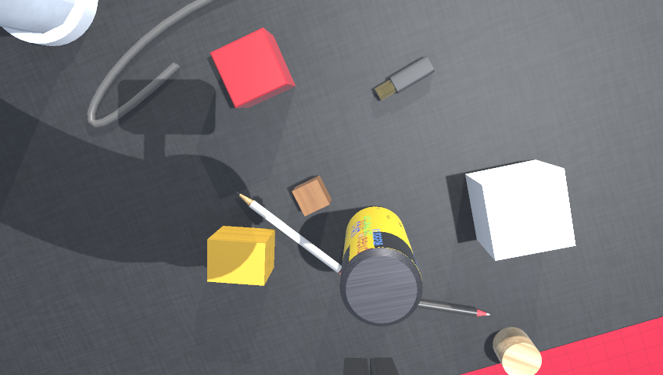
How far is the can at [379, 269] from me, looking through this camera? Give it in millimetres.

About 297 mm

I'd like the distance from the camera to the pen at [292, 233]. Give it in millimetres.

About 429 mm

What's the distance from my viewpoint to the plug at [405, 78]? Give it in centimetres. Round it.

About 40 cm

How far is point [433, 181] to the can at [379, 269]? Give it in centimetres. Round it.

About 15 cm

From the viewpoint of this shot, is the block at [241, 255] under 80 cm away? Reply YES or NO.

YES

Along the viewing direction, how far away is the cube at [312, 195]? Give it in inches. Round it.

About 16 in

